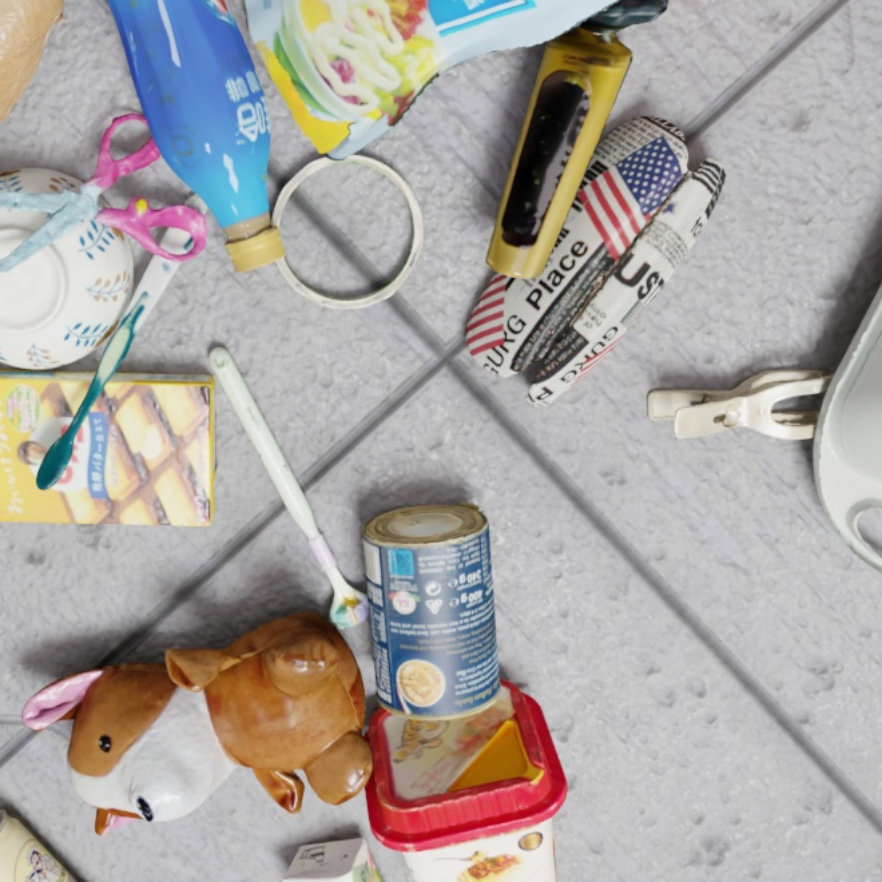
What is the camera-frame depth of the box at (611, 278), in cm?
67.7
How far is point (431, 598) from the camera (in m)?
0.69
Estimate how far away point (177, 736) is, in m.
0.67
